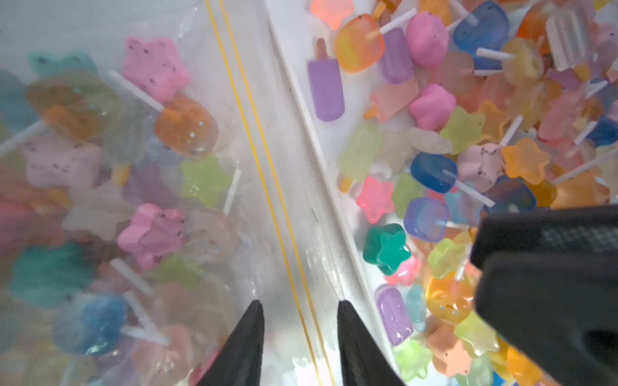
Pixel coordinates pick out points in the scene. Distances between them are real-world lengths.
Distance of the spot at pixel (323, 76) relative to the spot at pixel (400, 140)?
Approx. 5 centimeters

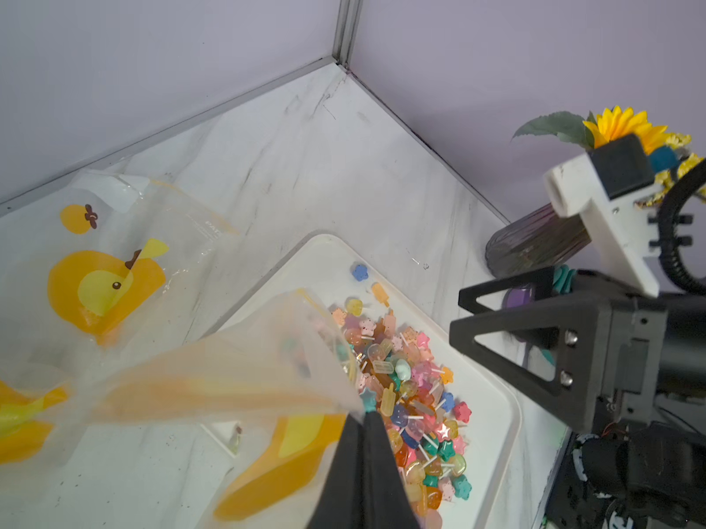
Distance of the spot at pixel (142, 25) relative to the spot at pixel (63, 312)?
Approx. 32 centimeters

